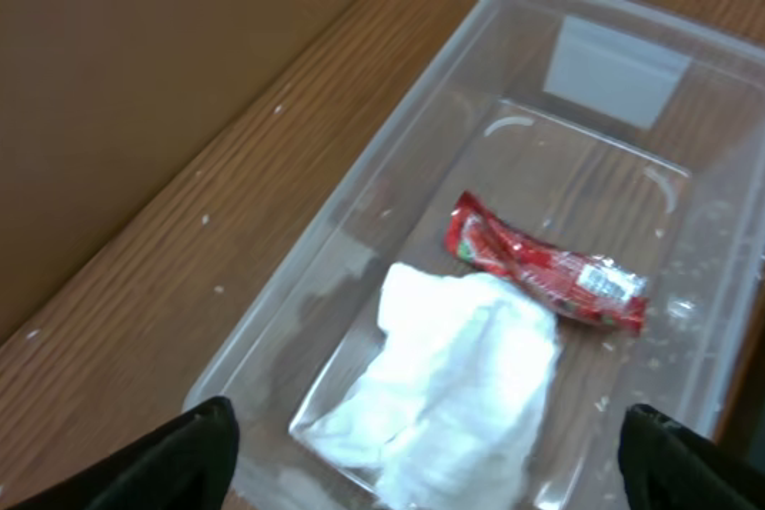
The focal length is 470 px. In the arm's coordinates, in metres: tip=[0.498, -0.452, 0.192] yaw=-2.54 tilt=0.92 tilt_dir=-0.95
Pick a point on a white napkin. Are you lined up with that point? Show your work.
White napkin: pixel (434, 422)
Spot straight below the gripper: (436, 462)
Error right in the picture ≈ -0.001 m
Error up in the picture ≈ 0.020 m
Picture right, in the arm's axes = (cos(yaw), sin(yaw)) = (cos(-2.54), sin(-2.54)) = (-0.824, -0.566)
Picture up, in the arm's axes = (-sin(yaw), cos(yaw)) = (0.566, -0.824)
Move = error right · picture right + error up · picture up = -0.001 · (-0.824, -0.566) + 0.020 · (0.566, -0.824) = (0.012, -0.016) m
Goal = tip + move = (0.498, -0.452) + (0.012, -0.016) = (0.510, -0.468) m
Distance to move = √(0.012² + (-0.016)²) = 0.02000 m
Lined up (within 0.02 m)? 0.02000 ≥ 0.02, so no
